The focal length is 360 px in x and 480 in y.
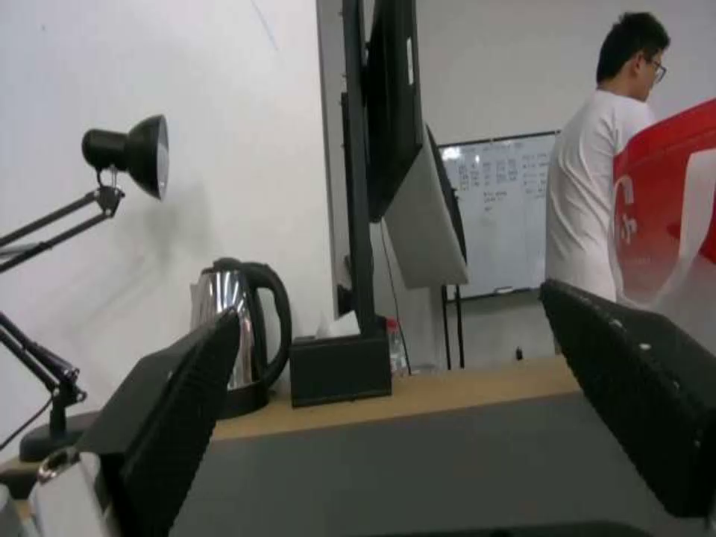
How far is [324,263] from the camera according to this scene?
0.88 meters

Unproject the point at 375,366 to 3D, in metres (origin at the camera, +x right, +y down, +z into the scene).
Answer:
(0.036, 0.150, 0.765)

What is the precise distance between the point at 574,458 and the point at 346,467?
0.28 m

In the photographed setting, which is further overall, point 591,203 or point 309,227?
point 591,203

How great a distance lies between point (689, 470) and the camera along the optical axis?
74mm

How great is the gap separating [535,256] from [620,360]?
9.671 feet

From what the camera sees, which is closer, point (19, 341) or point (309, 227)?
point (19, 341)

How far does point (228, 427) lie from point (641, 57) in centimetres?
157.9

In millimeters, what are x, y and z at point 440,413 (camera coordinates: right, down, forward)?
(141, 183, 622)

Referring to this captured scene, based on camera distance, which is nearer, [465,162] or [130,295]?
[130,295]

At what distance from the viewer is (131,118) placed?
2.771 feet

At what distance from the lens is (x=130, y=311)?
0.83 meters

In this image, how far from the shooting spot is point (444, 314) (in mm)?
2739

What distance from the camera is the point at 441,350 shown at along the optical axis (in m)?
2.83

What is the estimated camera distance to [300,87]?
0.87m

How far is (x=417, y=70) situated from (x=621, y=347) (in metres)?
0.83

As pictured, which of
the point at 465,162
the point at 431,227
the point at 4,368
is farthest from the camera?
the point at 465,162

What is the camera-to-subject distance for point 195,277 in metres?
0.85

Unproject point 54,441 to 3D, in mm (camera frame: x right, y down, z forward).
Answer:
(-500, 209, 587)

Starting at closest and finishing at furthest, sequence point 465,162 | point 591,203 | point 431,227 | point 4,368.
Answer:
point 4,368 → point 591,203 → point 431,227 → point 465,162

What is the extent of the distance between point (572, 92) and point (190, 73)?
2951 millimetres

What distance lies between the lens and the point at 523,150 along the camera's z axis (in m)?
2.74

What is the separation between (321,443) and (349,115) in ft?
2.25
